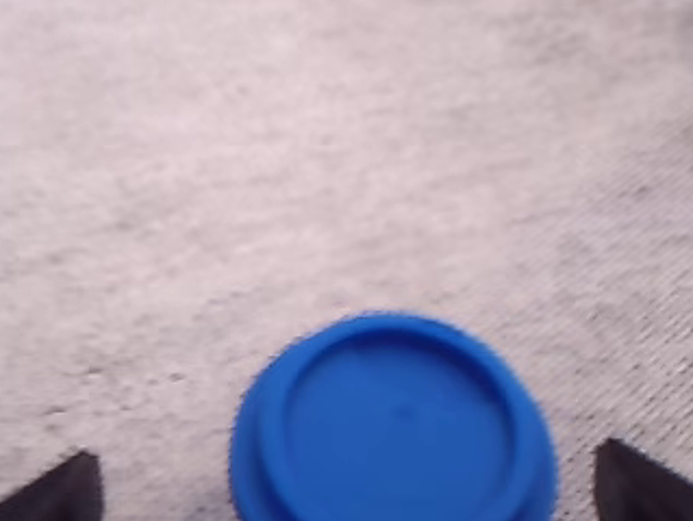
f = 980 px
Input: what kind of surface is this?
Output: a pale greyish woven fabric
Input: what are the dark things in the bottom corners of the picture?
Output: they look like the tips of the gripper's fingers.
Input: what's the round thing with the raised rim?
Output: it looks like a blue plastic cap or capsule.
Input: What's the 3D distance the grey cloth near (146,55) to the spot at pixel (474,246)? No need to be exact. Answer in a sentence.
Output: The distance is about 82 mm.
